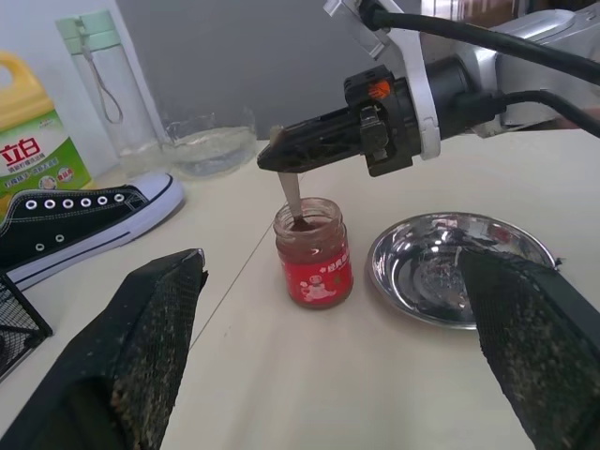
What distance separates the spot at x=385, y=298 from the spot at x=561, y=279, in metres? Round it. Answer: 0.21 metres
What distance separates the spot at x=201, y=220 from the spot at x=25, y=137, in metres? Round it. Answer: 0.23 metres
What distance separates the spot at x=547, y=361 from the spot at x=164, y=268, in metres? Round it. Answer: 0.07 metres
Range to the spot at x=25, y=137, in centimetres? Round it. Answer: 44 centimetres
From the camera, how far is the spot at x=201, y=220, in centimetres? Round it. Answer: 46 centimetres
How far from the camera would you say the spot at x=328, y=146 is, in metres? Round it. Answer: 0.22 metres
